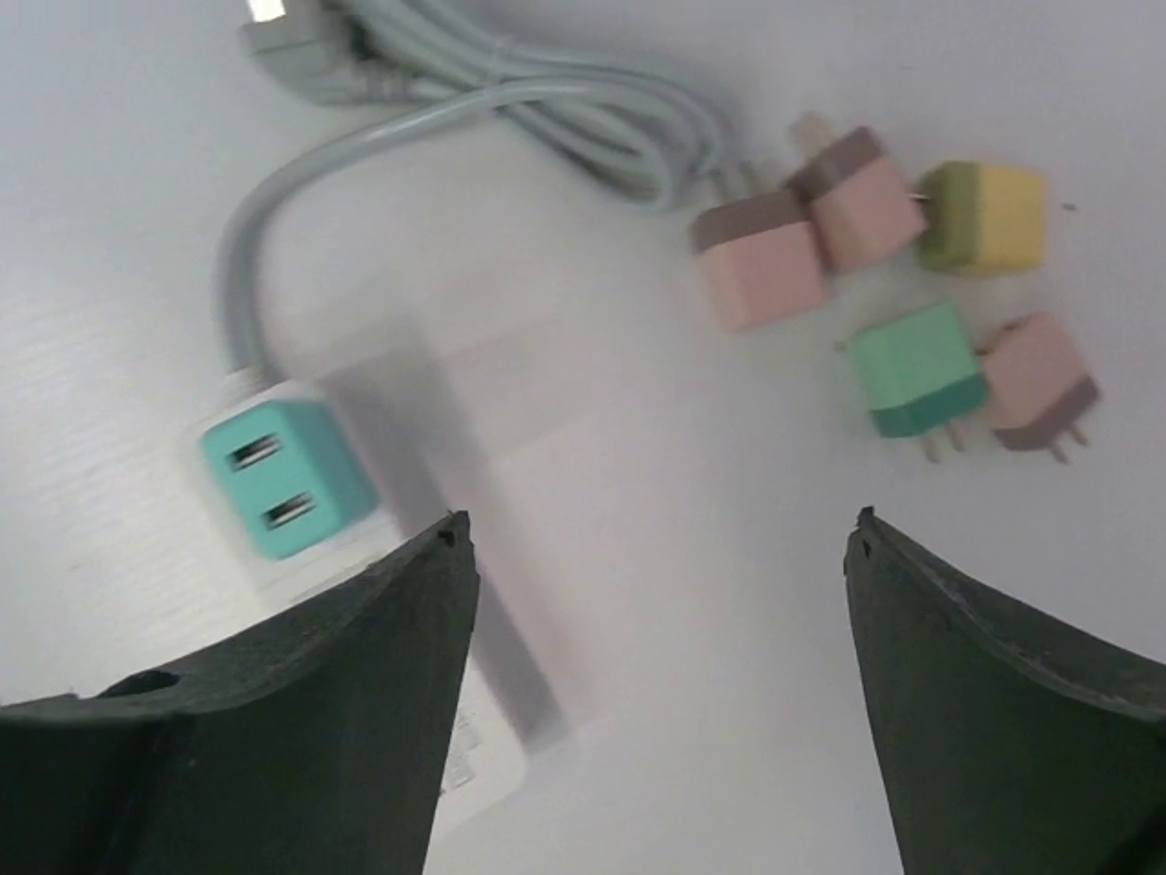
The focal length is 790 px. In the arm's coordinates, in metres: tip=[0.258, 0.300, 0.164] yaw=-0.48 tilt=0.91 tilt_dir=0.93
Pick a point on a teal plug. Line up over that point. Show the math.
Teal plug: at (286, 469)
Spot straight below the gripper: (582, 480)
Gap right in the picture ~ -0.086 m
Gap up in the picture ~ 0.008 m
Picture right, in the arm's axes = (cos(yaw), sin(yaw)) = (cos(-0.48), sin(-0.48)) = (0.887, -0.462)
Picture up, in the arm's axes = (-sin(yaw), cos(yaw)) = (0.462, 0.887)
Move = gap right * picture right + gap up * picture up = -0.086 * (0.887, -0.462) + 0.008 * (0.462, 0.887) = (-0.073, 0.047) m
Goal = tip + move = (0.258, 0.300) + (-0.073, 0.047) = (0.185, 0.347) m
Distance to move = sqrt((-0.073)**2 + 0.047**2) = 0.087 m
Lined up before moving (within 0.02 m)? 0.087 >= 0.02, so no
